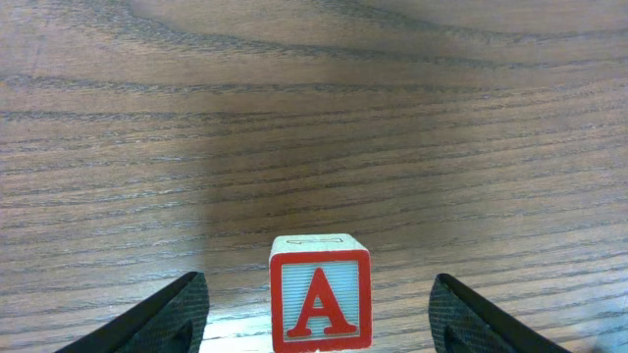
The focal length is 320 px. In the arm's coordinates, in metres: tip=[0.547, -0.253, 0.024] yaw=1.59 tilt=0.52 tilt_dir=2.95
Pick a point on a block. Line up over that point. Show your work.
Block: at (319, 263)
Spot straight below the gripper: (313, 289)
Error right in the picture ≈ 0.001 m
Error up in the picture ≈ 0.009 m
Picture right, in the arm's axes = (cos(yaw), sin(yaw)) = (cos(1.59), sin(1.59)) = (-0.019, 1.000)
Picture up, in the arm's axes = (-sin(yaw), cos(yaw)) = (-1.000, -0.019)
Move = error right × picture right + error up × picture up = 0.001 × (-0.019, 1.000) + 0.009 × (-1.000, -0.019) = (-0.009, 0.001) m
New position = tip + move = (0.547, -0.253) + (-0.009, 0.001) = (0.538, -0.252) m
Distance to move = √((-0.009)² + 0.001²) = 0.009 m
Already lined up (within 0.02 m)? 0.009 < 0.02, so yes
